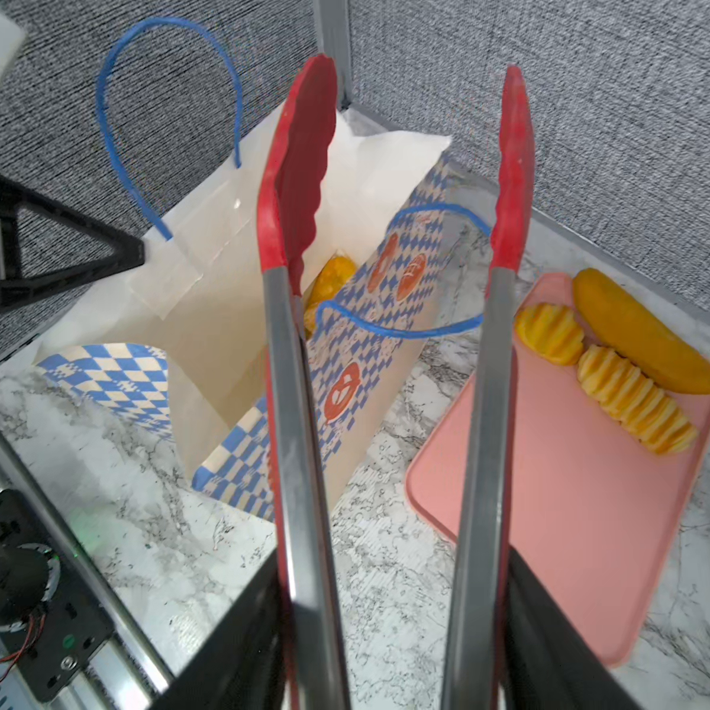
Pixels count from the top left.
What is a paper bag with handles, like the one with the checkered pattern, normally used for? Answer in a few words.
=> carrying goods
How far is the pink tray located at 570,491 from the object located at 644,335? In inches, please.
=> 8
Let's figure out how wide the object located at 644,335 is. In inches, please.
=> 2
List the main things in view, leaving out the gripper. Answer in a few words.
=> paper bag, pink tray, yellow food-like items
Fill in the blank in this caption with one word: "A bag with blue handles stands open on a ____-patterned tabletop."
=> marble
